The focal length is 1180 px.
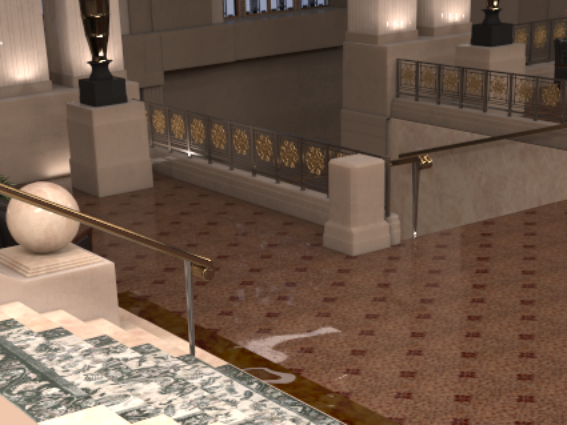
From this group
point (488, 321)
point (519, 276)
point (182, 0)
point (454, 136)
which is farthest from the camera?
point (182, 0)

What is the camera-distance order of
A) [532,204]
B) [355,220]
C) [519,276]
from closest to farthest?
1. [519,276]
2. [355,220]
3. [532,204]

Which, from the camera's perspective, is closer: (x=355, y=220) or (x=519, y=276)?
(x=519, y=276)

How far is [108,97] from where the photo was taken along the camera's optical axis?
13444mm

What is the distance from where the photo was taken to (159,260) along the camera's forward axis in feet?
35.9

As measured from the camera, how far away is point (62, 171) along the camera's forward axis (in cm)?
1454

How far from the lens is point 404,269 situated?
1040 centimetres

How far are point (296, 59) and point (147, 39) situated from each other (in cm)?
397

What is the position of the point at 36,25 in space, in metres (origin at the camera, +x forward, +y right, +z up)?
(14.37, -2.91, 2.15)

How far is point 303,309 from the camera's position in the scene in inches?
373

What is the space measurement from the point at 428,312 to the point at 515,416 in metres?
2.03

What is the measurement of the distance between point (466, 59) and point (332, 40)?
842 centimetres

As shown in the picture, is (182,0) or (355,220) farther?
(182,0)

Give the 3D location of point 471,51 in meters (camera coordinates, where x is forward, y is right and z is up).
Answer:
(16.79, 2.53, 2.11)

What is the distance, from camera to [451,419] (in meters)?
7.35

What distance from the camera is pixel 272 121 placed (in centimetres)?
2526

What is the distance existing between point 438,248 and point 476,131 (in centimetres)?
535

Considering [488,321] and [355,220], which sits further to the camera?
[355,220]

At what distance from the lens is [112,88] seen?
530 inches

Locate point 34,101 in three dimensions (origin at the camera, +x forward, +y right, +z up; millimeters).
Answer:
(14205, -2939, 1279)

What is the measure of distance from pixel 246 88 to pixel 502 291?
1550 centimetres

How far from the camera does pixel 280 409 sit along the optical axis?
6831mm

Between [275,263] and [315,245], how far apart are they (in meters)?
0.63
